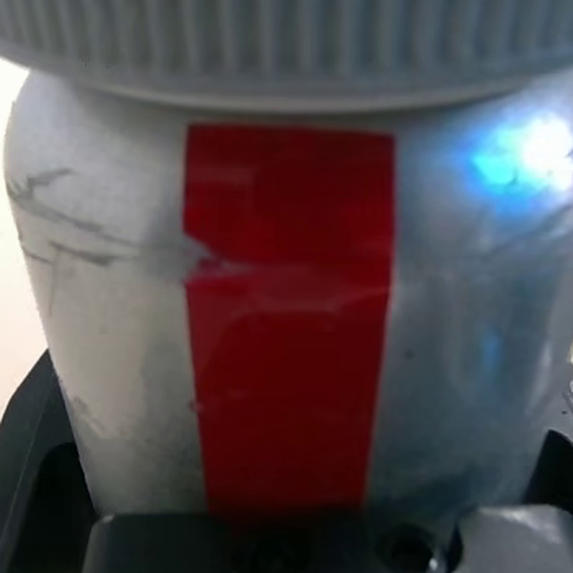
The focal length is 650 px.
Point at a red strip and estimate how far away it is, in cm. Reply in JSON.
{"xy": [291, 206], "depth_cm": 5.0}
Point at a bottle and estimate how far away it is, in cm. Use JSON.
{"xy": [317, 137], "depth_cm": 4.9}
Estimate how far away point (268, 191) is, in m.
0.050
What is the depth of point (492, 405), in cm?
6.1
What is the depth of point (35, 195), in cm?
5.7
